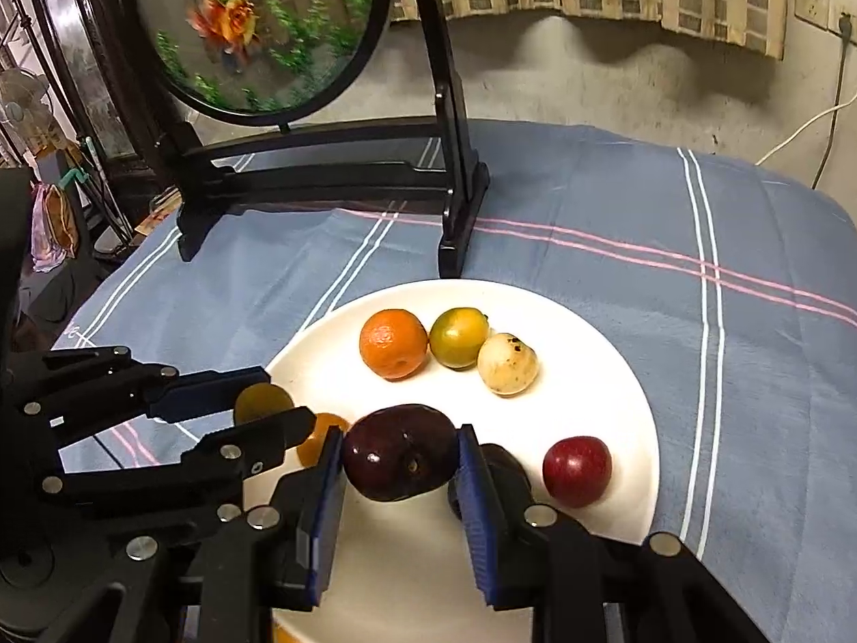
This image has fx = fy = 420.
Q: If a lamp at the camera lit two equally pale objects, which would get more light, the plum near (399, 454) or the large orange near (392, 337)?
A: The plum
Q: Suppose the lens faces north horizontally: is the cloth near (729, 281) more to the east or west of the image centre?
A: East
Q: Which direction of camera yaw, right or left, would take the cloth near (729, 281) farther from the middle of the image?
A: Left
